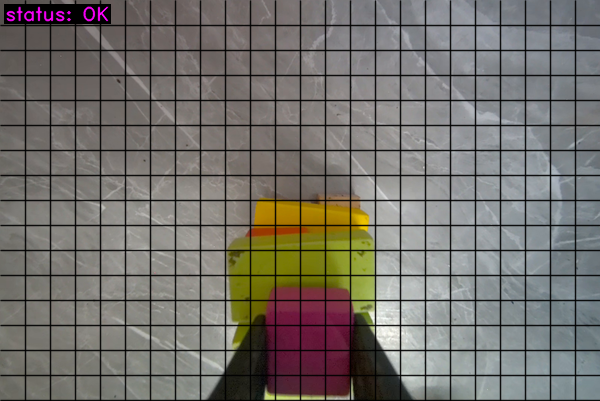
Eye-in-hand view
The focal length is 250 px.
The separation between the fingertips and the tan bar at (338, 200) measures 7.2 cm.
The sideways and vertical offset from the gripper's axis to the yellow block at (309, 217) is 0.1 cm to the right and 1.4 cm up.
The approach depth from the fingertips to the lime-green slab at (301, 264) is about 1.8 cm.
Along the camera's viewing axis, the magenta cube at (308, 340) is 8.5 cm out.
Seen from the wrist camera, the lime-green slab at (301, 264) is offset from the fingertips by 0.3 cm to the left.
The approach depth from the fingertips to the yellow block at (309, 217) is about 5.0 cm.
